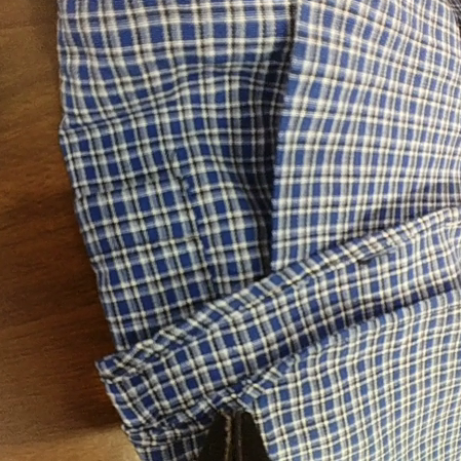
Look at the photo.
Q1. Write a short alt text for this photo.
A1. Blue and white checked cloth on a brown surface

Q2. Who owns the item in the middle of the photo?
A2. The photo can't tell us that.

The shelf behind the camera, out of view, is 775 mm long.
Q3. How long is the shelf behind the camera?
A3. 775 mm

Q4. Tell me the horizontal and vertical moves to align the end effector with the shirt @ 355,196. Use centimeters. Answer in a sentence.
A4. Lining the jaws up with the shirt @ 355,196 requires a translation of 3.7 centimetres right and 5.9 centimetres up.

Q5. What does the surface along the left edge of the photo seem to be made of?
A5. Wood, or something wood-look

